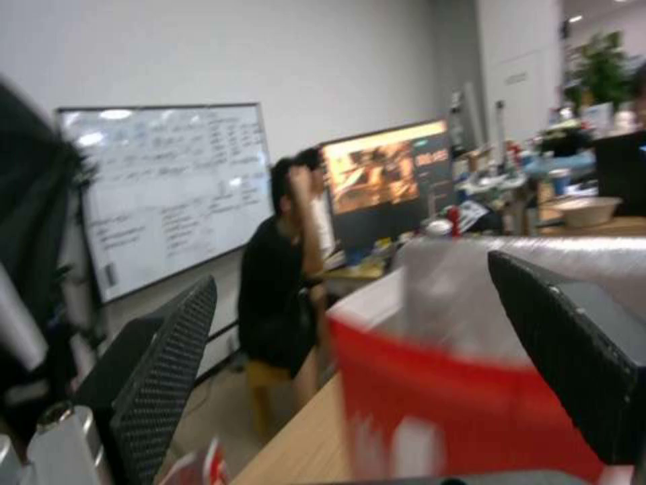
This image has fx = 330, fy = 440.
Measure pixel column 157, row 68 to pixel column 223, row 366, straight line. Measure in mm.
1846 mm.
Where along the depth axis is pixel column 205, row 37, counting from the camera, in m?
2.619 m.
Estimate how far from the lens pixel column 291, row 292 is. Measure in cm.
166.5 cm.
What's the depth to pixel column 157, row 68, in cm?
237.0 cm.
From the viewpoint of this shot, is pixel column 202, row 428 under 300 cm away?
Yes.
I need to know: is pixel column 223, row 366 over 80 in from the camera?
Yes.
